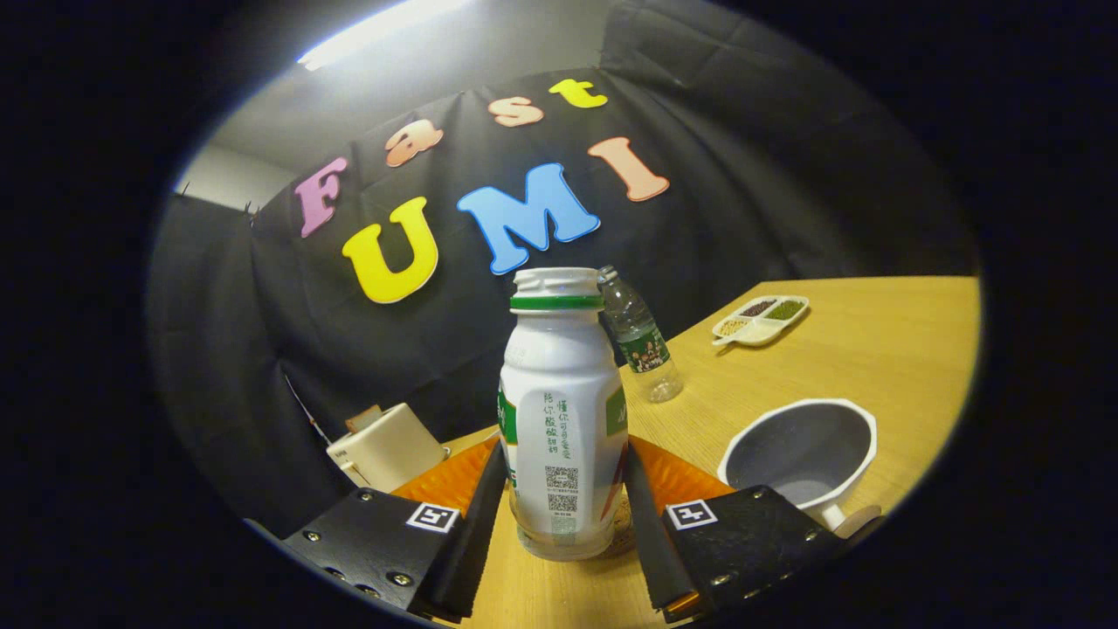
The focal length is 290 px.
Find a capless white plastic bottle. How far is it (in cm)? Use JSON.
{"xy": [562, 411], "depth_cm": 9.5}
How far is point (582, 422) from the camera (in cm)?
9.4
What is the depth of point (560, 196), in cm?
71.3
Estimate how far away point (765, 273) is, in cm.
75.8
